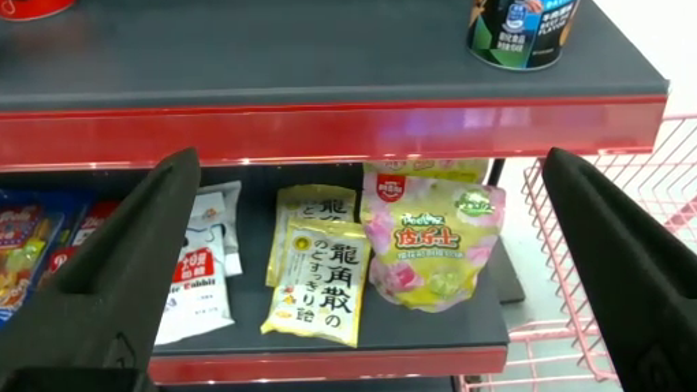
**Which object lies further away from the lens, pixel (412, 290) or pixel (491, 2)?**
pixel (412, 290)

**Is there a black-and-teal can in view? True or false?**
True.

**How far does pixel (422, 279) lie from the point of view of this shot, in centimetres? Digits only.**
61.2

